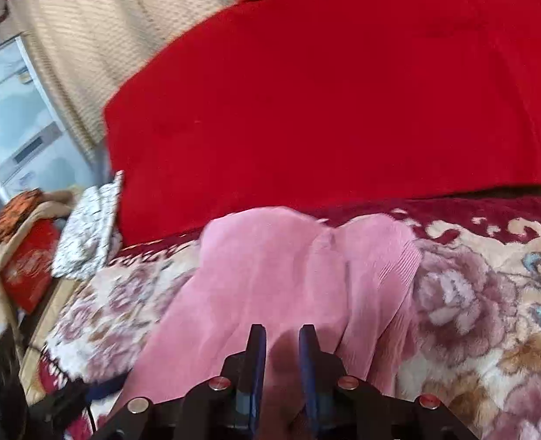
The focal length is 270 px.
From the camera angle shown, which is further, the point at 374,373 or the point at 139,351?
the point at 139,351

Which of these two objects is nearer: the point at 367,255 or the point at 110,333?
the point at 367,255

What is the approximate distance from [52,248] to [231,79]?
75.7cm

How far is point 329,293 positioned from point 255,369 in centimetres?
7.6

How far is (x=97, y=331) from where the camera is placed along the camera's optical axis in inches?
15.63

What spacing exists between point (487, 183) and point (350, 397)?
37.8cm

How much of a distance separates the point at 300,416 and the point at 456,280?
19.7 centimetres

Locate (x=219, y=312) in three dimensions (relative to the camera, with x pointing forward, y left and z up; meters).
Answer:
(0.181, 0.037, -0.065)

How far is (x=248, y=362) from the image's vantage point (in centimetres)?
8.4

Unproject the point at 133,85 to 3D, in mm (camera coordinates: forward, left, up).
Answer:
(679, 419, 434)

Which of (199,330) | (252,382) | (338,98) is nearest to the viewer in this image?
(252,382)

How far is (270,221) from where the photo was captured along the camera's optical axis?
0.712 ft

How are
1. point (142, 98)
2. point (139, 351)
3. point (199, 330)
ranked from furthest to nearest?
1. point (142, 98)
2. point (139, 351)
3. point (199, 330)

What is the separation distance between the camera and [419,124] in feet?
1.11

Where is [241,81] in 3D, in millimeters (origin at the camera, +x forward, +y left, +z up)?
(490, 59, 284)

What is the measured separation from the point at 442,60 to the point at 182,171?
55.9cm

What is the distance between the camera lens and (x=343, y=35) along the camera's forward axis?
0.38 m

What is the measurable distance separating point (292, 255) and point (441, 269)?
15.7cm

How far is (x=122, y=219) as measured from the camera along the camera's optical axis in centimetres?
72.3

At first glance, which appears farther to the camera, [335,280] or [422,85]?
[422,85]

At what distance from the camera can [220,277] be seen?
207mm

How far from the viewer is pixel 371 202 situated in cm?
38.4

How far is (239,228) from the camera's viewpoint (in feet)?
0.78
